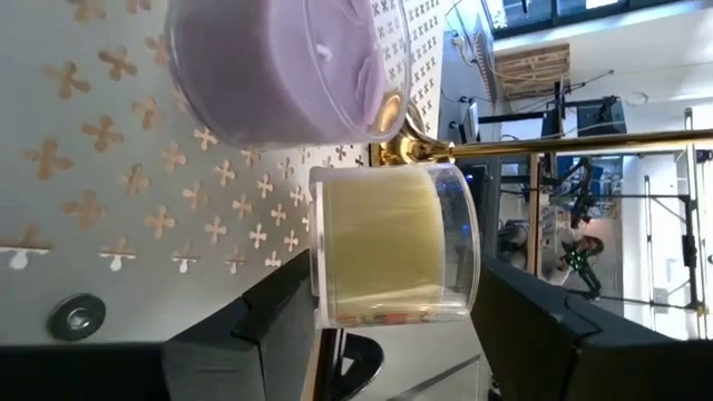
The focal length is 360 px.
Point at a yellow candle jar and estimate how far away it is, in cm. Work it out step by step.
Position in the image: (394, 223)
Opposite edges: (312, 248), (478, 242)
Apparent size = sqrt((478 - 312)^2 + (248 - 242)^2) = 166 px
Physical size: about 4.4 cm
Depth = focal length * physical size / apparent size = 360 * 4.4 / 166 = 9.5 cm
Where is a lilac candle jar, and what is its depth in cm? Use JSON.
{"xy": [279, 70], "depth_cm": 7.9}
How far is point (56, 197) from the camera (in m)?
0.07
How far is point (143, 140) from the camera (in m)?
0.08
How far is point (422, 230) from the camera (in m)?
0.10
